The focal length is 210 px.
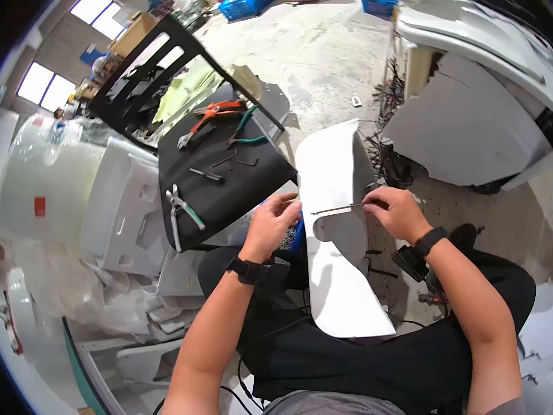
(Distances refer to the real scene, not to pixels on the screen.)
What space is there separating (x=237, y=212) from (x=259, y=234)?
0.567ft

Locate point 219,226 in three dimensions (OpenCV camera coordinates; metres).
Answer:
(-0.137, 0.044, 0.496)

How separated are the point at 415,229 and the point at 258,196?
328 millimetres

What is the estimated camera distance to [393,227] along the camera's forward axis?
11.93 inches

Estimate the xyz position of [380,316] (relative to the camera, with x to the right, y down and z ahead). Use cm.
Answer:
(19.3, 20.6, 33.1)

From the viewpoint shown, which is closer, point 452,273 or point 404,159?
point 452,273

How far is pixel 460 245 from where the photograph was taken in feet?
1.76

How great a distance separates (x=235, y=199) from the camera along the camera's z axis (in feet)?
1.56

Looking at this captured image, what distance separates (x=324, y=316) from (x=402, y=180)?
0.64 m

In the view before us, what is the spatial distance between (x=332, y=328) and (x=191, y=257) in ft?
1.71

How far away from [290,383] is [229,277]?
244 mm

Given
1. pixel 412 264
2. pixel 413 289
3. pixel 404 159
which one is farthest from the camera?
pixel 404 159

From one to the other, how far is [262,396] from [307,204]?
431 millimetres

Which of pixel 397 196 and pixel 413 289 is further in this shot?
pixel 413 289

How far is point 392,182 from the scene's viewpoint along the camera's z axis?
0.76 meters

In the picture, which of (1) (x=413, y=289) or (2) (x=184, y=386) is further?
(1) (x=413, y=289)

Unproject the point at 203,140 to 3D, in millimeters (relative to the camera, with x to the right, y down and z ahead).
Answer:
(-214, -193, 573)

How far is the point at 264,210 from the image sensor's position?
34.9 cm

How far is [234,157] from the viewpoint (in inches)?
20.34

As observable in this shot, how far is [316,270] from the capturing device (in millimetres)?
412

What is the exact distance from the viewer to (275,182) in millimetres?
476

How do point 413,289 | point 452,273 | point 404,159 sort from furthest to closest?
point 404,159 > point 413,289 > point 452,273

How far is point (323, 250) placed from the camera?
0.42 meters
